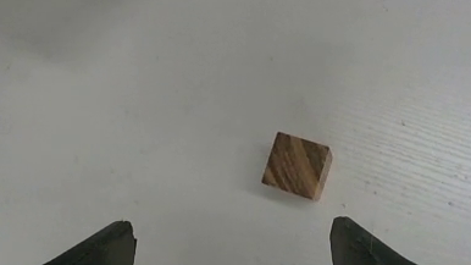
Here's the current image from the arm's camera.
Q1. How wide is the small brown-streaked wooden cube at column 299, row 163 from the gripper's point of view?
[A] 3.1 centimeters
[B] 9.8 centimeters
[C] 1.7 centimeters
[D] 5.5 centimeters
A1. A

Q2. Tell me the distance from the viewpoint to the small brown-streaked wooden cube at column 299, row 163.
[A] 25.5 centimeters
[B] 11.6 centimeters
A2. A

